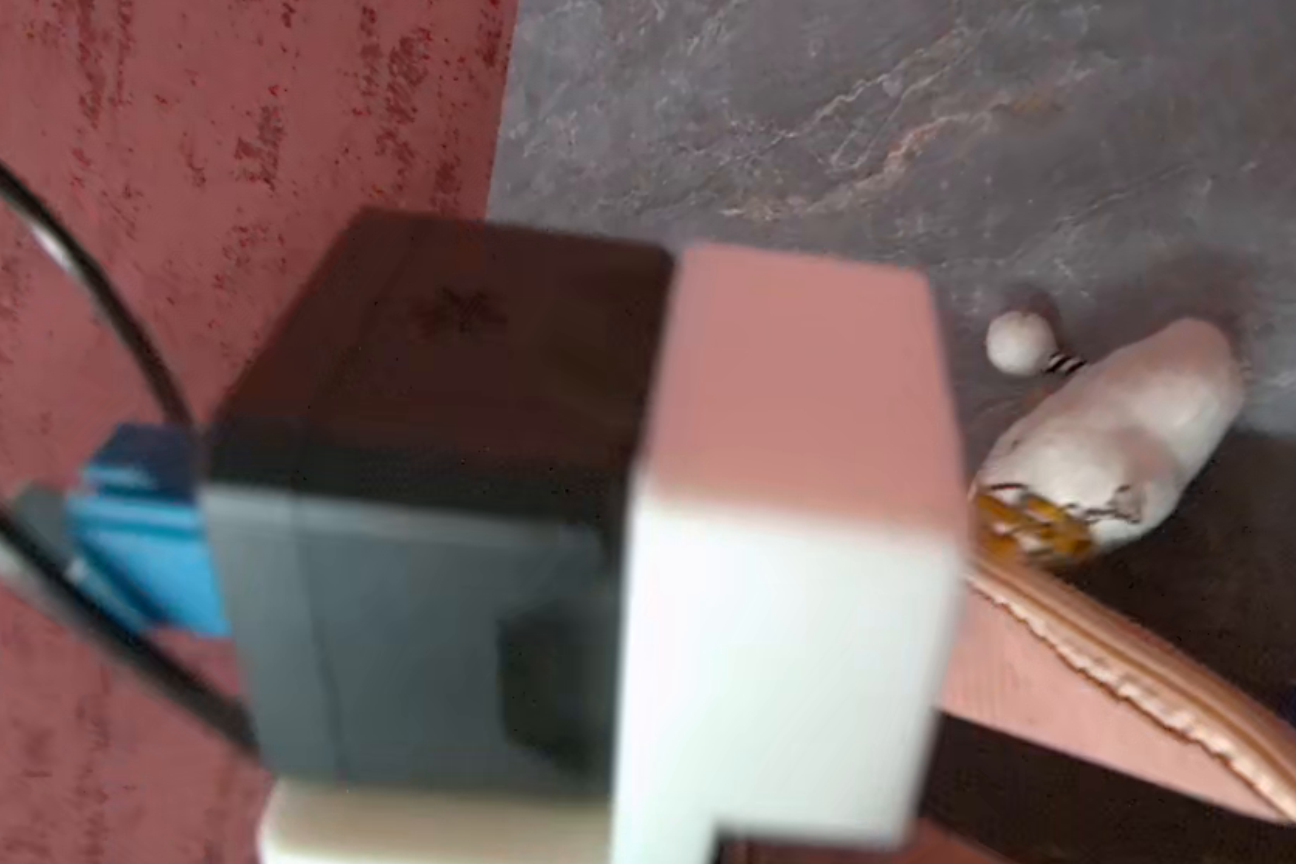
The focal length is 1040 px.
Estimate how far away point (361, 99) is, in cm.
62.5
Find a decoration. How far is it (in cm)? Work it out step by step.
Position in the image: (1123, 428)
Opposite edges: (999, 436), (1217, 448)
Size in pixels = sqrt((1217 - 999)^2 + (448 - 436)^2) = 218 px
Actual size: about 6.5 cm
Distance from the camera = focal length * actual size / size in pixels = 1040 * 6.5 / 218 = 31.0 cm
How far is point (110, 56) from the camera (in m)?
0.530
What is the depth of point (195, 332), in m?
0.587
